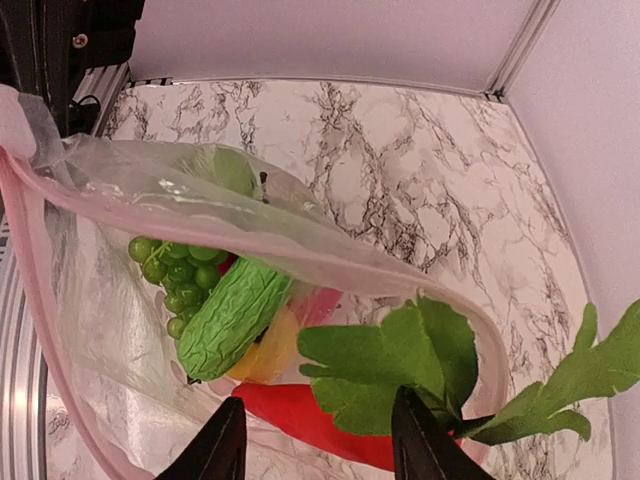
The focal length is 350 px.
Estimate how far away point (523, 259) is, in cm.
40.4
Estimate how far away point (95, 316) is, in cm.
31.7
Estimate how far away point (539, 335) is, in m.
0.357
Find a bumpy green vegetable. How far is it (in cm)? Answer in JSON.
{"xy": [243, 305], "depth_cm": 19.7}
